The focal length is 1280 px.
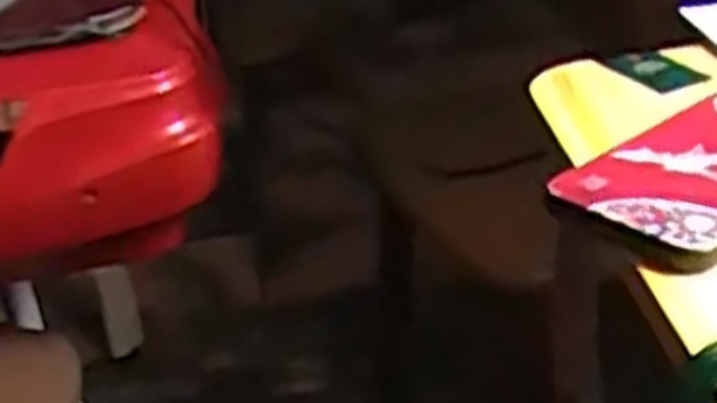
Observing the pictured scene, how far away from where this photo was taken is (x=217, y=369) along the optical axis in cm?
172.8

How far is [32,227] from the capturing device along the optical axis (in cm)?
92.7

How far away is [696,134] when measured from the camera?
516mm

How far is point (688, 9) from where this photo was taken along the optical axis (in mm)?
645

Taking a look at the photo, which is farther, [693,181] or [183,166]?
[183,166]

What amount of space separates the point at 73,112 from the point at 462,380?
2.691 feet

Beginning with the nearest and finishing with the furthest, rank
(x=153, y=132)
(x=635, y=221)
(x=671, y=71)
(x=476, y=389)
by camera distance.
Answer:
(x=635, y=221), (x=671, y=71), (x=153, y=132), (x=476, y=389)

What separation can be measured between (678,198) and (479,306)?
1.123 meters

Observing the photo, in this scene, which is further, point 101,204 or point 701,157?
point 101,204

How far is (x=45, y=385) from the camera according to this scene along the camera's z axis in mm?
1120

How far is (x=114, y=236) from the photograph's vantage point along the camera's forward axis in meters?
0.959

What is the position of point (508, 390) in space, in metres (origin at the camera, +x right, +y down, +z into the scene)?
(0.181, 0.227, 1.529)

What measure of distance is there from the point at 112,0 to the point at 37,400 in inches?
14.91

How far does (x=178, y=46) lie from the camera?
0.935m

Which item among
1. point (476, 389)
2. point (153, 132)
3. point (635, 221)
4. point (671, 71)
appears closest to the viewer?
point (635, 221)

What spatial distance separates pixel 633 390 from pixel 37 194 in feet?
2.368

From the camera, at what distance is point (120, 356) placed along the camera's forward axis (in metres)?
1.800

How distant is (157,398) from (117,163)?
857 millimetres

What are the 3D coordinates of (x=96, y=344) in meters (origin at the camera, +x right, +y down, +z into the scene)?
(-0.366, 0.200, 1.812)

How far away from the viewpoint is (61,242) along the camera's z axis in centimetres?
94.7

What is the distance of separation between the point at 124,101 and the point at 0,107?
8.1cm

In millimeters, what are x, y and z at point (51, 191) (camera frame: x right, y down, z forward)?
(-215, -7, 909)
